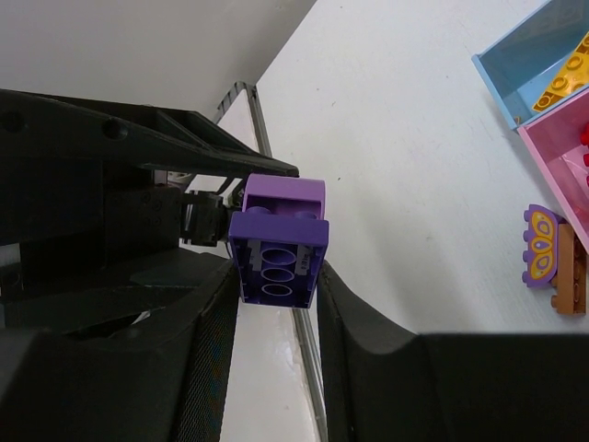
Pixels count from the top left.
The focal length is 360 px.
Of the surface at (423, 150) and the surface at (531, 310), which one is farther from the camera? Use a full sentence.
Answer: Of the two, the surface at (531, 310) and the surface at (423, 150), the farther is the surface at (423, 150).
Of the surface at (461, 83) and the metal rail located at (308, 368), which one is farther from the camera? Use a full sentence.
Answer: Of the two, the metal rail located at (308, 368) and the surface at (461, 83), the farther is the metal rail located at (308, 368).
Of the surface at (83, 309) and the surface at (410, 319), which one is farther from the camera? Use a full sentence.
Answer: Of the two, the surface at (410, 319) and the surface at (83, 309), the farther is the surface at (410, 319).
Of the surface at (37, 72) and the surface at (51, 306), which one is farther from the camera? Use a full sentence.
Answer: Of the two, the surface at (51, 306) and the surface at (37, 72), the farther is the surface at (37, 72).
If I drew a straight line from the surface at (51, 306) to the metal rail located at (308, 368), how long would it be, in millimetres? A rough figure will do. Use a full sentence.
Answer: Taking depth into account, the surface at (51, 306) and the metal rail located at (308, 368) are 384 millimeters apart.
